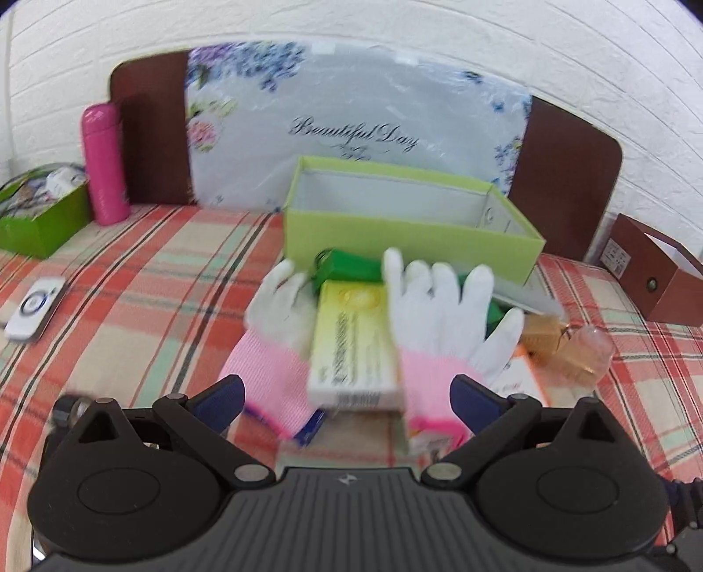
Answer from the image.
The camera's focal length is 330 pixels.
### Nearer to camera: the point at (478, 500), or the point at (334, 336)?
point at (478, 500)

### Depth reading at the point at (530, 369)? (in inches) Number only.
9

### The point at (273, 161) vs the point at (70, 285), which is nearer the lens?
point at (70, 285)

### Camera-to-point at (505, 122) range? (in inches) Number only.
15

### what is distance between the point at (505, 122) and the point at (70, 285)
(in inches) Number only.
24

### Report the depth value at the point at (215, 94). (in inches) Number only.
14

